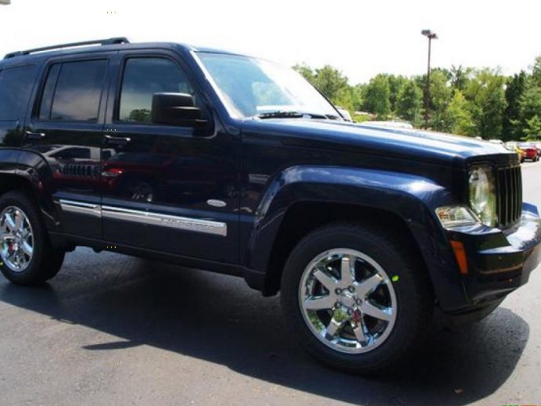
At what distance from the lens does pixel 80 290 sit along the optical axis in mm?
5371

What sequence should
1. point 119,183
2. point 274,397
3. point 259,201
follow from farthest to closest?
point 119,183, point 259,201, point 274,397

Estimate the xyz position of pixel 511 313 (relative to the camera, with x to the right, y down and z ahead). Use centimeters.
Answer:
(197, 90, 471)

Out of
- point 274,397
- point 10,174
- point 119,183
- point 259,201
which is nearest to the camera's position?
point 274,397

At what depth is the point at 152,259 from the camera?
4443mm

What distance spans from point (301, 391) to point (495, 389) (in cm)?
112

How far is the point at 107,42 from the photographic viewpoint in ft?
15.9

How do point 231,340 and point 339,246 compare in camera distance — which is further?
point 231,340

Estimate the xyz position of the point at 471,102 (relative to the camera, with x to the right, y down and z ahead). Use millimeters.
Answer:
(27060, -13556, 77879)

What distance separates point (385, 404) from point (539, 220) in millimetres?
1925

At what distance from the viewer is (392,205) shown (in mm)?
3276

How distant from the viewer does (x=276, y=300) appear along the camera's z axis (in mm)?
5112

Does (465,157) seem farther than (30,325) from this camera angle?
No

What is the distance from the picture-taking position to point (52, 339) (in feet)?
13.4

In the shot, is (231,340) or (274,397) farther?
(231,340)

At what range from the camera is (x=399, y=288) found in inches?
130

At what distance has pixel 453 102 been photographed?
78.0 meters

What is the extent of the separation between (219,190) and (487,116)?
71.4 meters

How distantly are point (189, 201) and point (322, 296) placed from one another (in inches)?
46.9

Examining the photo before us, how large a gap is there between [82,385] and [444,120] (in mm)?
70874

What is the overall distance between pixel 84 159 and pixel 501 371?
3467mm

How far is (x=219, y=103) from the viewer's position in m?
4.01

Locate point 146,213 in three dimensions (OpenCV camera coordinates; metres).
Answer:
(-0.93, 0.08, 4.31)
